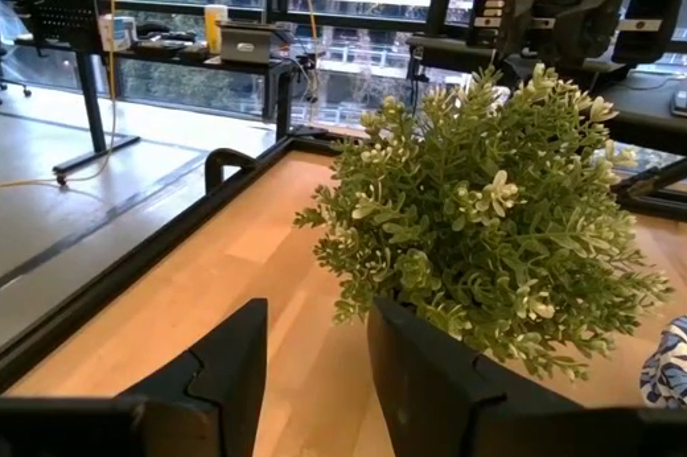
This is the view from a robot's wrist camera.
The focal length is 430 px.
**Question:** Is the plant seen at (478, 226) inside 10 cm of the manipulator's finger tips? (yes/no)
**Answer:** No.

